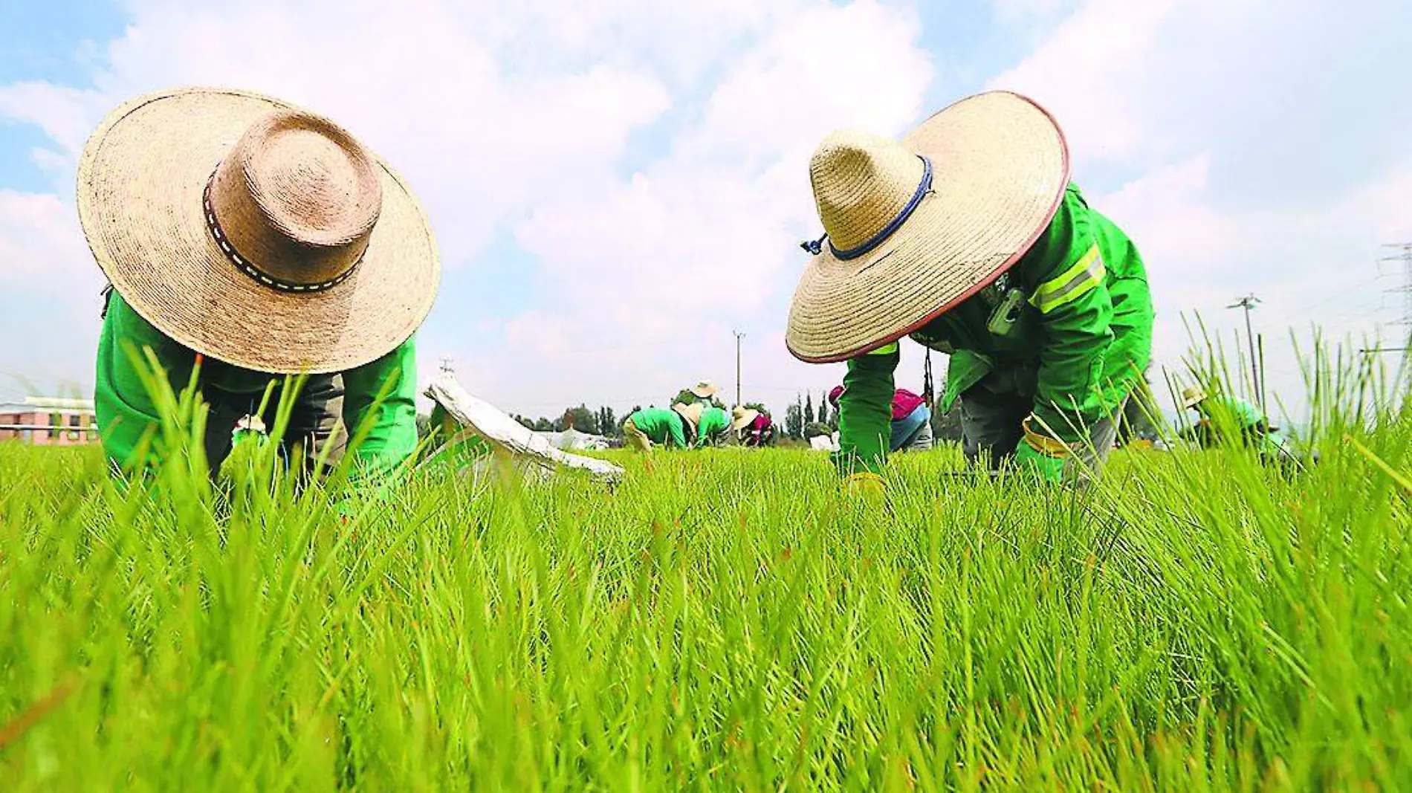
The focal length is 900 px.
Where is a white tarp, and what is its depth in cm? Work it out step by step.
Position in the image: (511, 433)
Endpoints: (426, 389), (617, 480)
Size in pixels = √((617 − 426)² + (480 − 389)²) = 212 px
Actual size ≈ 50.6 cm
Depth = focal length × actual size ÷ size in pixels = 900 × 50.6 ÷ 212 = 214.8 cm
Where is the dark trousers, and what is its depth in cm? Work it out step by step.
Position in the image: (1007, 426)
Endpoints: (962, 408), (1107, 452)
Size in pixels = √((1107 − 962)² + (452 − 408)²) = 152 px
Actual size ≈ 31.5 cm
Depth = focal length × actual size ÷ size in pixels = 900 × 31.5 ÷ 152 = 186.5 cm
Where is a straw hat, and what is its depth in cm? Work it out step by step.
Position in the image: (256, 232)
Endpoints: (84, 152), (428, 311)
Size in pixels = √((428 − 84)² + (311 − 152)²) = 379 px
Actual size ≈ 48.8 cm
Depth = focal length × actual size ÷ size in pixels = 900 × 48.8 ÷ 379 = 115.9 cm
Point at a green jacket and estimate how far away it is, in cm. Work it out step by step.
Position in the image: (1040, 346)
Endpoints: (839, 439), (1144, 276)
Size in pixels = √((1144 − 839)² + (439 − 276)²) = 346 px
Actual size ≈ 56.3 cm
Depth = focal length × actual size ÷ size in pixels = 900 × 56.3 ÷ 346 = 146.4 cm
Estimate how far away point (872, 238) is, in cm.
123.4
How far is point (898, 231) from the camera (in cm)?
121.8
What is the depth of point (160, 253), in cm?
112.4
